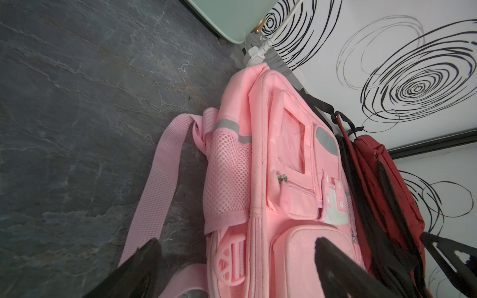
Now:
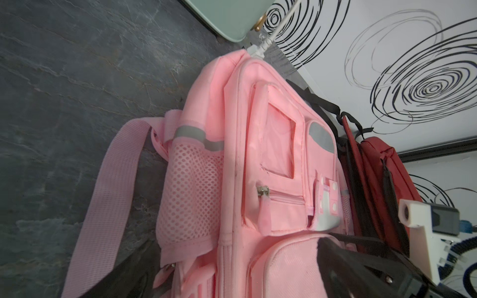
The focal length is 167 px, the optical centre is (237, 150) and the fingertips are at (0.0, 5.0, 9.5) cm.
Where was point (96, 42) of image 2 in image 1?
[109, 41]
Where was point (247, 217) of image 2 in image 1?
[270, 199]
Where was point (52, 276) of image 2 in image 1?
[78, 266]
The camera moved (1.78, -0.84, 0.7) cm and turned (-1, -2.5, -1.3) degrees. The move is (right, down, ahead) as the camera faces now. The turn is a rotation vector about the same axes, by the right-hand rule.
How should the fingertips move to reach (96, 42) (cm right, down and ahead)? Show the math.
Match in image 1: (109, 41)
Lens distortion: small
Corrected for the turn = (109, 41) rotated by (1, 2.5, 1.3) degrees = (121, 38)
Disparity in x = 121 − 96 = 25 px
Pixels from centre = 121 − 237 = -116 px
Depth = (focal length × move right − pixels from centre × move ahead) / disparity = (167 × 1.78 − (-116) × 0.7) / 25 = (297.26 − (-81.2)) / 25 = 378.46 / 25 = 15.1 cm
Right of the camera ≈ -12.8 cm
Down from the camera ≈ -9.2 cm
Offset = (right, down, depth) − fingertips = (-12.8, -9.2, 15.1) − (0.0, 5.0, 9.5) = (-12.8, -14.2, 5.6) cm
Between the fingers? no
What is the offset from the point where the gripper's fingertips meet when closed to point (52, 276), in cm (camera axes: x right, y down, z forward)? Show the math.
Match in image 1: (78, 266)
Lens distortion: small
Corrected for the turn = (78, 266) rotated by (1, 2.5, 1.3) degrees = (91, 254)
Disparity in x = 91 − 52 = 39 px
Pixels from centre = 91 − 237 = -146 px
Depth = (focal length × move right − pixels from centre × move ahead) / disparity = (167 × 1.78 − (-146) × 0.7) / 39 = (297.26 − (-102.2)) / 39 = 399.46 / 39 = 10.2 cm
Right of the camera ≈ -11.4 cm
Down from the camera ≈ 7.2 cm
Offset = (right, down, depth) − fingertips = (-11.4, 7.2, 10.2) − (0.0, 5.0, 9.5) = (-11.4, 2.2, 0.7) cm
Between the fingers? no
